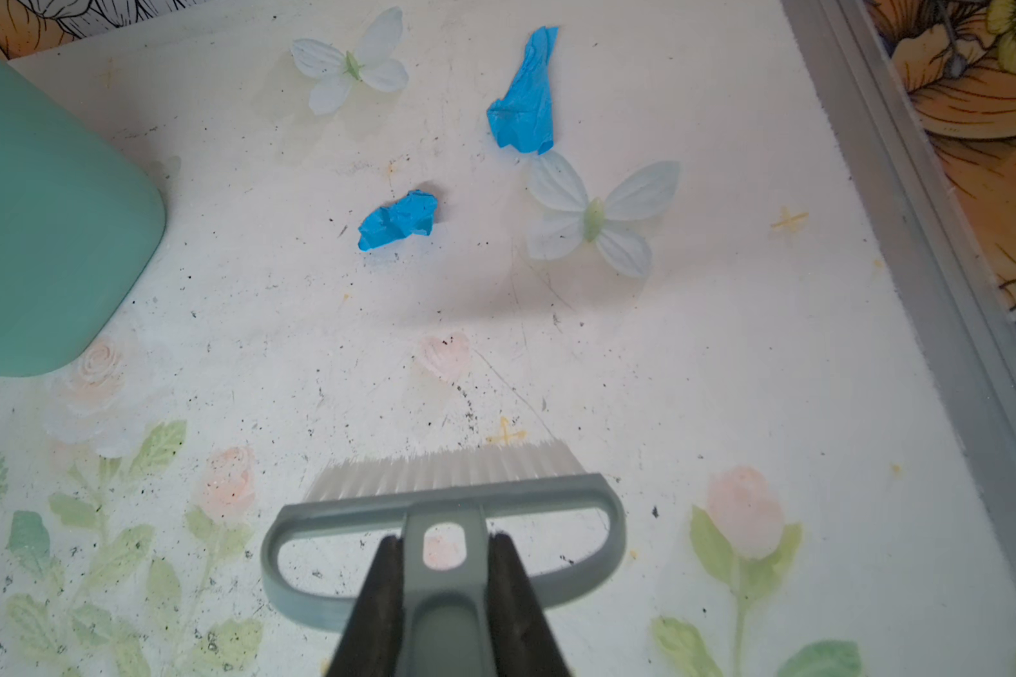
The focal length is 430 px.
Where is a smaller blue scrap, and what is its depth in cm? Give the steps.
Position in the image: (404, 219)
Edges: (359, 228), (436, 208)
Span in pixels = sqrt((436 - 359)^2 + (228 - 208)^2) = 80 px
True span ≈ 5.9 cm
Distance = focal length * true span / span in pixels = 430 * 5.9 / 80 = 31.7 cm
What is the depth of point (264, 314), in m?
0.333
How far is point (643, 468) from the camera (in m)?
0.266
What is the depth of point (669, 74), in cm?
32.4
